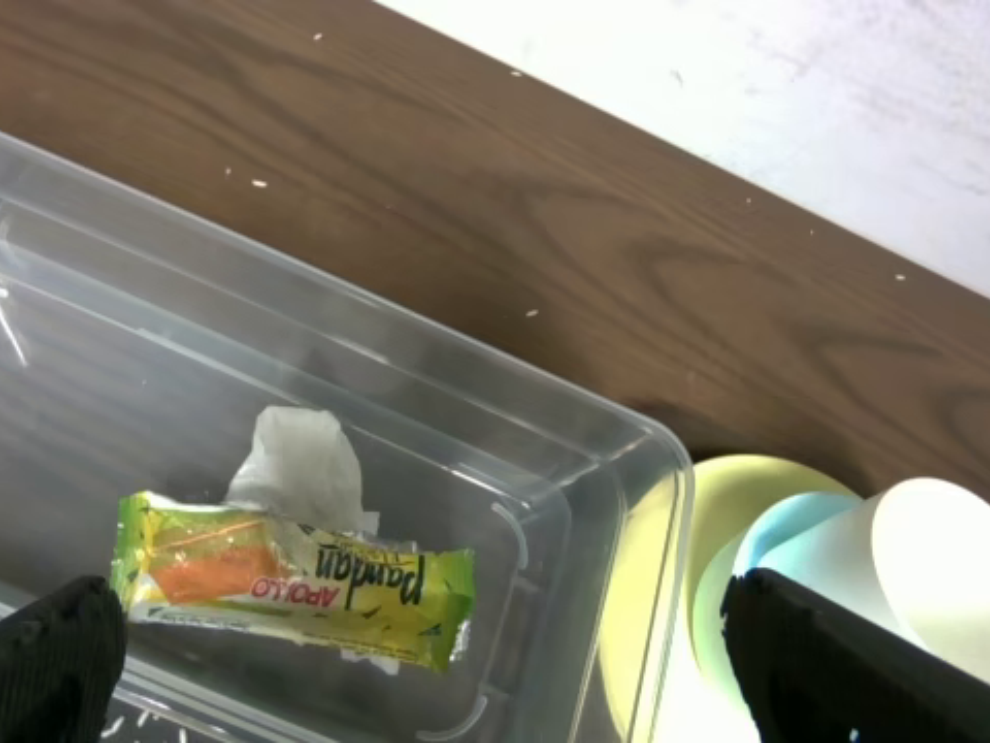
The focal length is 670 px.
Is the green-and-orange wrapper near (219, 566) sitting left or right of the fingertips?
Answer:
left
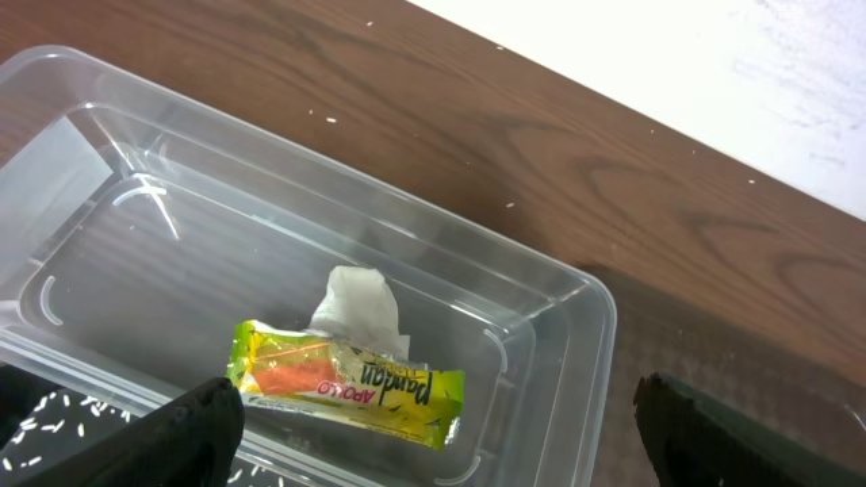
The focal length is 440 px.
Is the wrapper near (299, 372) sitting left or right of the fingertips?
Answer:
left
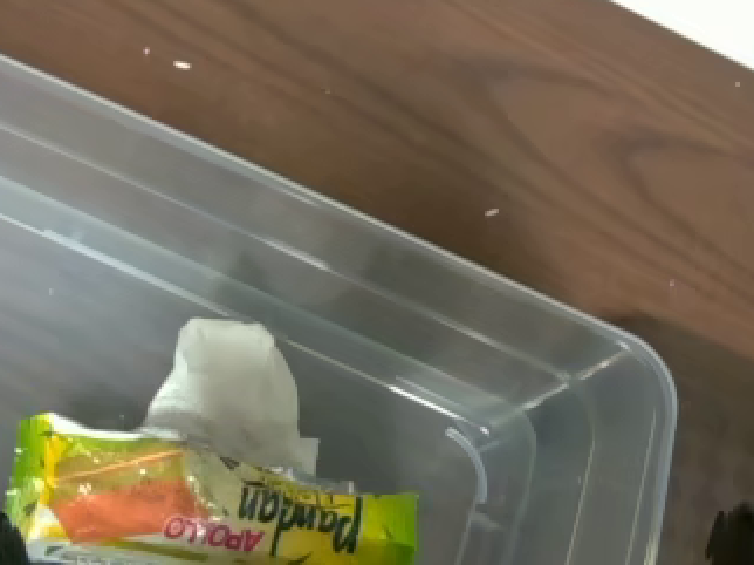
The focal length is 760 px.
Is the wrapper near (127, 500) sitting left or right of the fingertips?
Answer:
left
